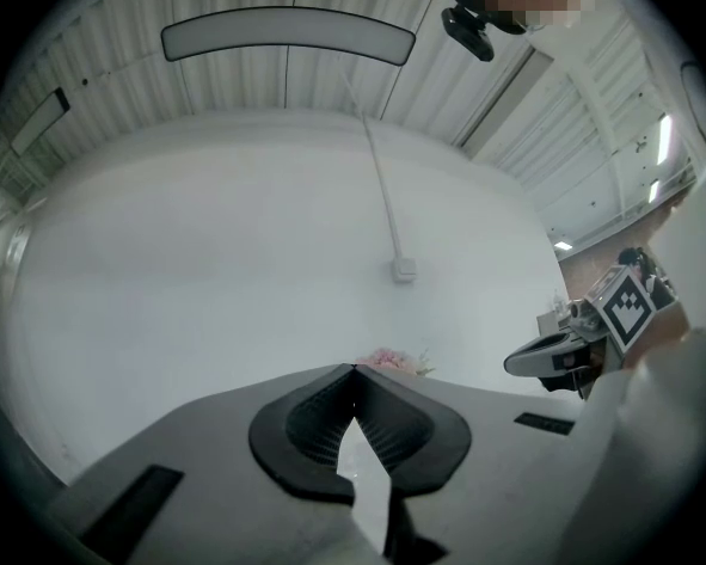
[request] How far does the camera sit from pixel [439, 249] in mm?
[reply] 784 mm
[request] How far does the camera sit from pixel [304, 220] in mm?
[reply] 671 mm
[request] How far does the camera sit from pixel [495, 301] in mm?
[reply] 780 mm
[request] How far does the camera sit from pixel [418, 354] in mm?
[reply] 614 mm
